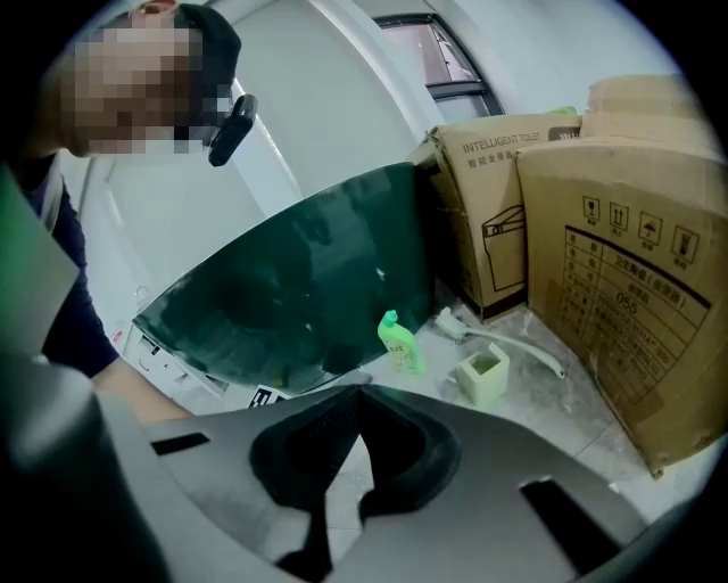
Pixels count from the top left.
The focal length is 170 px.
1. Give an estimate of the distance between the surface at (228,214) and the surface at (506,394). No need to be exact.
1567 millimetres.
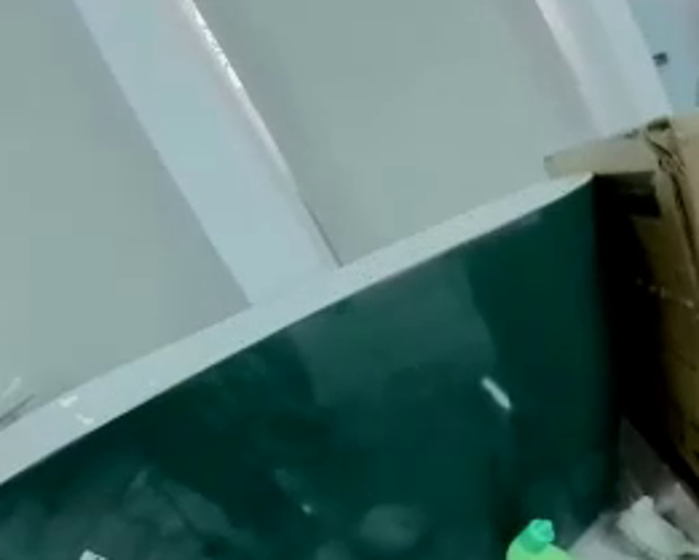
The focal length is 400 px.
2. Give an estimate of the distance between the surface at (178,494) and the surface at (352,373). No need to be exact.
211 millimetres.
